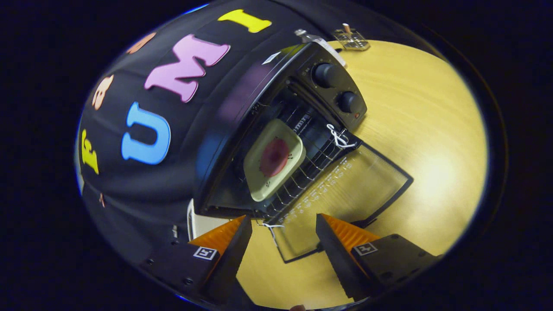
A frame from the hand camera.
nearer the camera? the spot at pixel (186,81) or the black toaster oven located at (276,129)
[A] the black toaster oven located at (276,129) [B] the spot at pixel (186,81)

A

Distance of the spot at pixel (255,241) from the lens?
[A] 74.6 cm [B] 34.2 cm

B

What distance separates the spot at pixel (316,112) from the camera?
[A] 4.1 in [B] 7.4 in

B

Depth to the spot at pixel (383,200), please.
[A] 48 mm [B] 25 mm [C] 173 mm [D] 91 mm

C

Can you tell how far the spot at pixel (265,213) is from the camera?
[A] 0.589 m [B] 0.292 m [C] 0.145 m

B

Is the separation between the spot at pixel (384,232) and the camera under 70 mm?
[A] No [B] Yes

A

